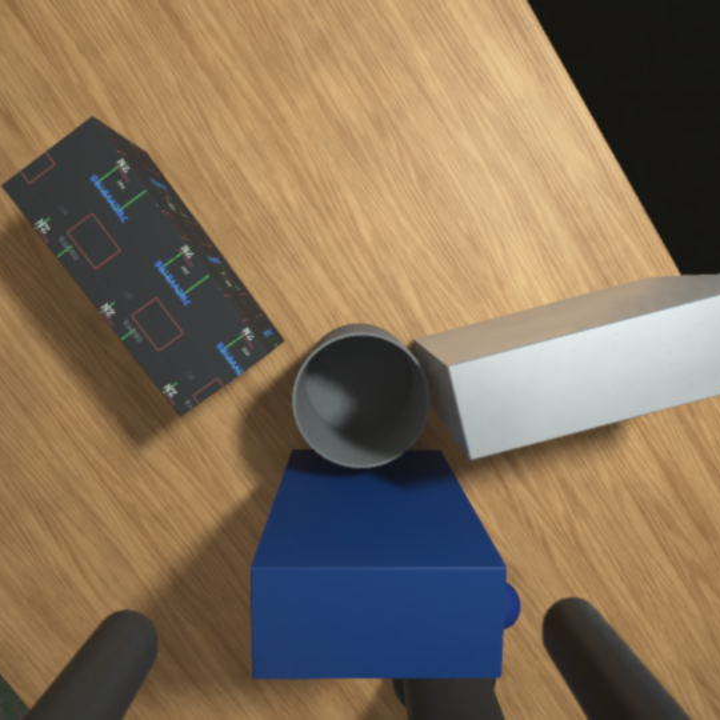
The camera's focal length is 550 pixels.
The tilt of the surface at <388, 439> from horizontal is 90°.
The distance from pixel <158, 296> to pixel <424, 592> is 9.2 inches.
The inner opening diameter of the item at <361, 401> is 3.4 inches.
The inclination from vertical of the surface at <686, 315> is 90°.
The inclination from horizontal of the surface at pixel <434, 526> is 90°.
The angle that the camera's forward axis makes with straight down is 8°.
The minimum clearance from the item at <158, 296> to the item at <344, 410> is 0.9 inches.
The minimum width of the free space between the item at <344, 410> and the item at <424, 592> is 0.6 inches.
